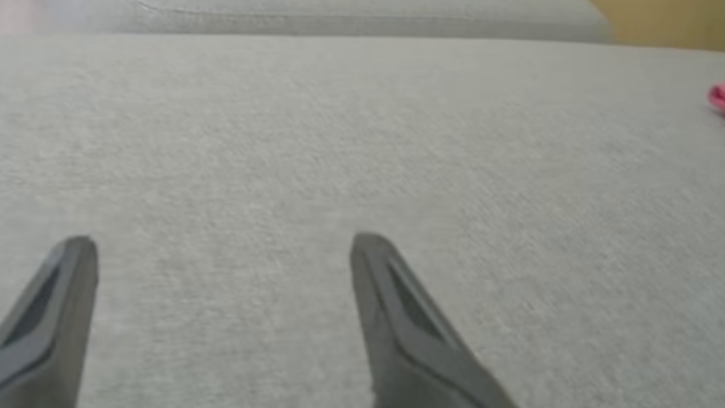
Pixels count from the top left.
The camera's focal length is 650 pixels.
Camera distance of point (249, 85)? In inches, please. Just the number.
12.0

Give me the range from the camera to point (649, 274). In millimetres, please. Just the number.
244

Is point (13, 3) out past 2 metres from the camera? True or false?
False.

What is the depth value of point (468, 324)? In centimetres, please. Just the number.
20.0

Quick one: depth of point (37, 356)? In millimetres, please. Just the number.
71

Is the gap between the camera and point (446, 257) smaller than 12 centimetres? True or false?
False.

